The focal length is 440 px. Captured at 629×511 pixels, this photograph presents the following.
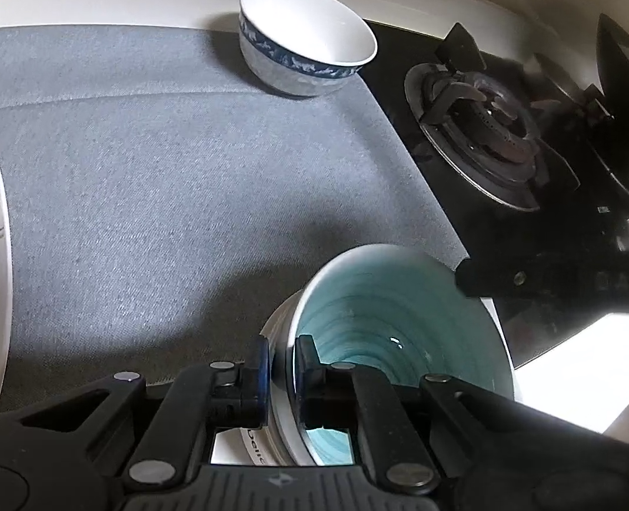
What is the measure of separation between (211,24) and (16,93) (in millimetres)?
192

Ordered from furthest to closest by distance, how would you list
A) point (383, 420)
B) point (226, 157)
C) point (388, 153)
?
point (388, 153) → point (226, 157) → point (383, 420)

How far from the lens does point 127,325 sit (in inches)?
8.02

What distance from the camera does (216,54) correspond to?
325 millimetres

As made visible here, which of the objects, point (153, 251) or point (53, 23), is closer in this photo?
point (153, 251)

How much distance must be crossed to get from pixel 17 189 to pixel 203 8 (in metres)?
0.26

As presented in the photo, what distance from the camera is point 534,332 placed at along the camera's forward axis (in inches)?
12.85

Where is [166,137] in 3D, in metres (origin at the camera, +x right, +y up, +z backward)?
(-0.096, 0.077, -0.266)

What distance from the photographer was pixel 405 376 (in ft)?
0.68

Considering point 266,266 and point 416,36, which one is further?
point 416,36

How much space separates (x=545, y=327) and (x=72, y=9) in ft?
1.63

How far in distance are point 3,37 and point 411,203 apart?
34.0cm

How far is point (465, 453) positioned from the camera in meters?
0.07

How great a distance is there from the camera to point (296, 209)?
282 mm

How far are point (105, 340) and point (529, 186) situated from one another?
40.7 cm

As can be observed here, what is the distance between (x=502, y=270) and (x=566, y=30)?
859mm

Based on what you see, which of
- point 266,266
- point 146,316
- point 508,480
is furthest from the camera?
point 266,266

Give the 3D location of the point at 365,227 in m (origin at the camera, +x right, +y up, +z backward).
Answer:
(0.035, 0.019, -0.297)

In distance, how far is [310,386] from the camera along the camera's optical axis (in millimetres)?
109

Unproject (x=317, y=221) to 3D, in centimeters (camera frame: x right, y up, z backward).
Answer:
(0.2, 2.2, -28.4)

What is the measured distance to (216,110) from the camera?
29.4 cm

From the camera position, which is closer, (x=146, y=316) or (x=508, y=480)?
(x=508, y=480)

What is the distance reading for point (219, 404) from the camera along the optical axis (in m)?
0.10
